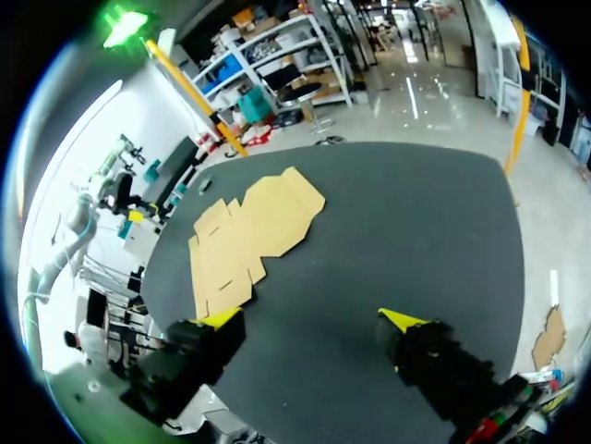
(1) Camera-to-point at column 322, row 119 range? Reply in plain English.
Solution: Somewhere near 2.08 meters.
(2) Say the depth of the point at column 288, row 124. Reply in plain English.
Solution: 2.26 meters or so.
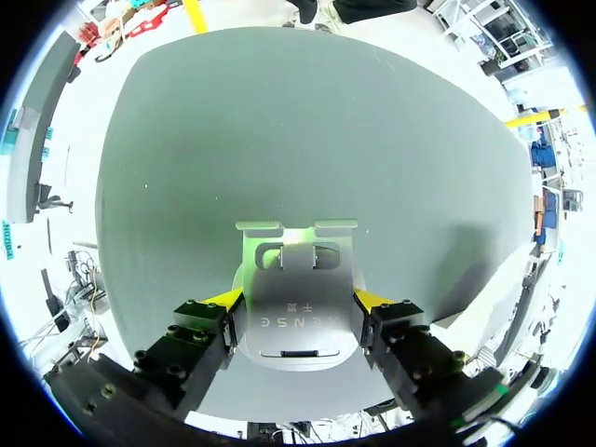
(3) Camera-to-point at column 318, row 331 range? Reply in plain English.
Solution: Somewhere near 0.09 meters.
(4) Say the depth of the point at column 266, row 114. Reply in plain English.
Solution: 0.20 meters or so.
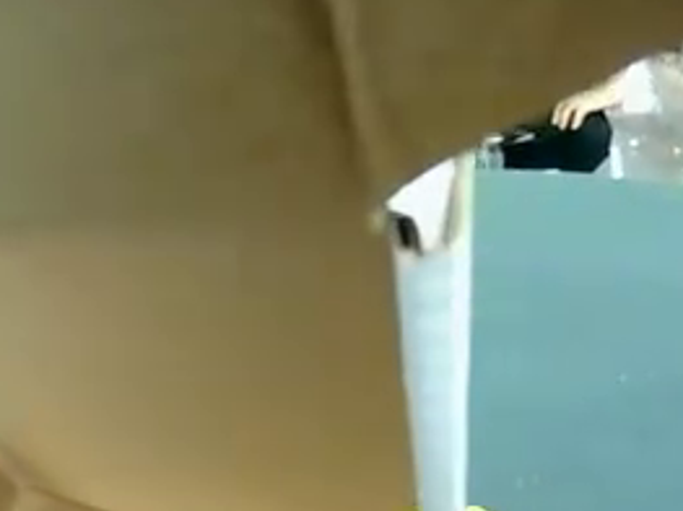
(5) Camera-to-point at column 305, row 507 range? Reply in plain English.
Solution: Somewhere near 0.14 meters.
(6) Say the depth of the point at column 588, row 154. Reply in plain English.
Solution: 1.14 meters or so.
